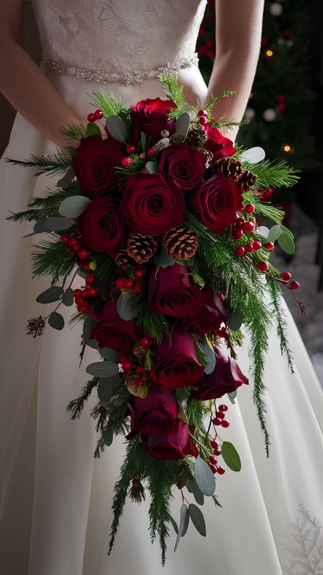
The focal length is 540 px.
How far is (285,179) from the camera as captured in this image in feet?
2.58

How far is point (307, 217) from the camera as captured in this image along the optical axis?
3.17 metres

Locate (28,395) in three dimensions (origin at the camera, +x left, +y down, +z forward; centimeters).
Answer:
(26, 21, 105)

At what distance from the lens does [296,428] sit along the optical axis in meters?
1.17

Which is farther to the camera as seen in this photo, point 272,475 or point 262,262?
point 272,475

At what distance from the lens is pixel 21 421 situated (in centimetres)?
103

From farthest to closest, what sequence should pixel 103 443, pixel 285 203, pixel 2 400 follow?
pixel 285 203, pixel 2 400, pixel 103 443

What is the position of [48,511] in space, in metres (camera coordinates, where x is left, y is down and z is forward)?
(0.19, 0.38, 0.92)

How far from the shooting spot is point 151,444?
2.41 feet

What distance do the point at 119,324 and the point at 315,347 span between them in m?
1.80

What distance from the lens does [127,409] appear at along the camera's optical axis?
80 cm

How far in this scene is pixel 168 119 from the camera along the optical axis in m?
0.73

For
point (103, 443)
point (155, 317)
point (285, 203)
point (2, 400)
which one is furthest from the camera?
point (285, 203)

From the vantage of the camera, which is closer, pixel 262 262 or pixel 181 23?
pixel 262 262

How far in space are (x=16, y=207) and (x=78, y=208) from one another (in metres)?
0.43

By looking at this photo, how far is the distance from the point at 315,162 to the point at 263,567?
2.25 m

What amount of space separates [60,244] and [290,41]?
2.28 meters

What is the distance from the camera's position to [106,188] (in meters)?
0.72

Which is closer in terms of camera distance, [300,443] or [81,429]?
[81,429]

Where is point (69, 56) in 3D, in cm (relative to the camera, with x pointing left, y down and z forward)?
(18, -45, 107)

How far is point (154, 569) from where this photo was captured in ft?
3.06

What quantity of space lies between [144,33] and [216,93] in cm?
18

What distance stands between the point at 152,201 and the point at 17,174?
536mm
